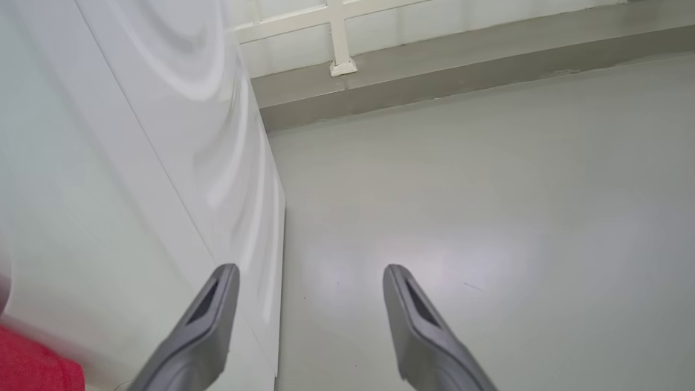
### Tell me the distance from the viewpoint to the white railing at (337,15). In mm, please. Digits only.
893

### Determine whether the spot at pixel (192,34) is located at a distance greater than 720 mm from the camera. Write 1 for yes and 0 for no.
0

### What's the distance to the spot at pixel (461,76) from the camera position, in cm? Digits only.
93.6

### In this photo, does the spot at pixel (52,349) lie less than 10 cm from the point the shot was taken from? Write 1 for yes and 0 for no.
0

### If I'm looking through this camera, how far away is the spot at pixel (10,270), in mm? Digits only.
223

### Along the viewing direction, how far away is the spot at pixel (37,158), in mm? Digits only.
173

